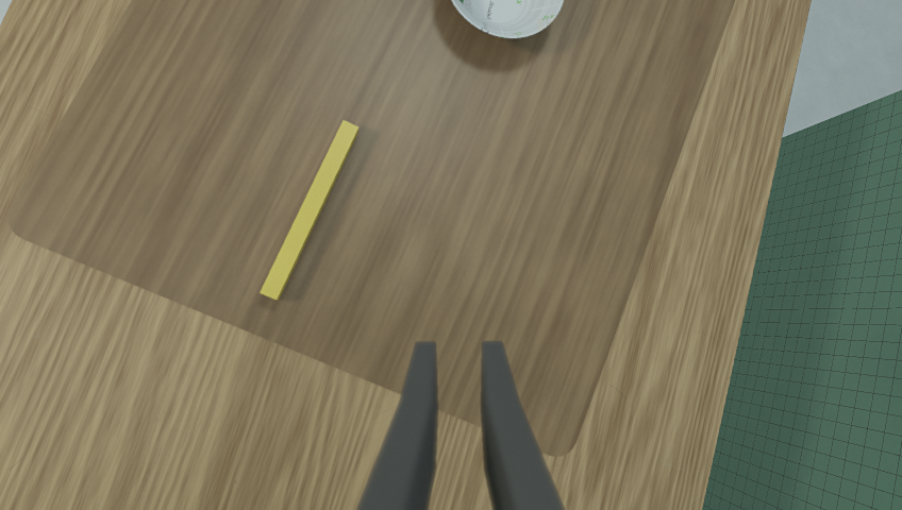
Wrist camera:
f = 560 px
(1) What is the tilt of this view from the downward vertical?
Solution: 13°
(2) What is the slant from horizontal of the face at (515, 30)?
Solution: 47°
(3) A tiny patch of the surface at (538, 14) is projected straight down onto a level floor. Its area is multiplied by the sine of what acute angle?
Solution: 43°
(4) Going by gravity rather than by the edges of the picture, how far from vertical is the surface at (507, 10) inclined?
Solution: 90°
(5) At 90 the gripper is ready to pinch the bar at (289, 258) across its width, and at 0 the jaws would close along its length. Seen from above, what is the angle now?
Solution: 67°
